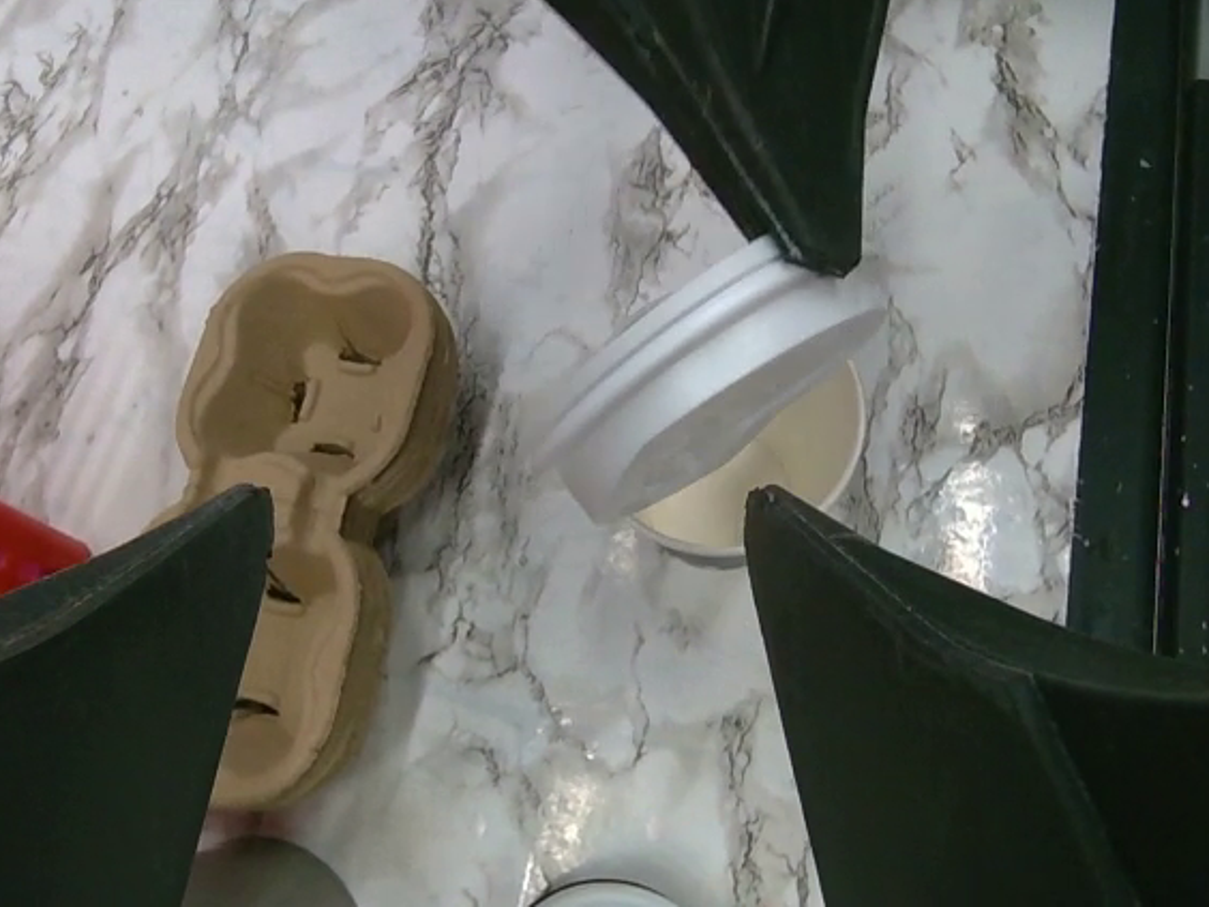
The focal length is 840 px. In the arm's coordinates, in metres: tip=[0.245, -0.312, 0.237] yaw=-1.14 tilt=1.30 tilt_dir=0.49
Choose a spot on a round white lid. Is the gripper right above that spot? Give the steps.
Round white lid: pixel (691, 380)
Spot straight below the gripper: (627, 659)
Gap right in the image ≈ 0.034 m
Gap up in the image ≈ 0.019 m
Image right, in the arm's axes = (cos(yaw), sin(yaw)) = (cos(-1.14), sin(-1.14)) = (0.418, -0.909)
Image up, in the arm's axes = (-sin(yaw), cos(yaw)) = (0.909, 0.418)
Move = gap right * image right + gap up * image up = 0.034 * (0.418, -0.909) + 0.019 * (0.909, 0.418) = (0.031, -0.023) m
Target = tip + move = (0.245, -0.312) + (0.031, -0.023) = (0.276, -0.335) m
Distance to move = sqrt(0.031^2 + (-0.023)^2) = 0.039 m
Lined up (within 0.02 m)? 0.039 >= 0.02, so no
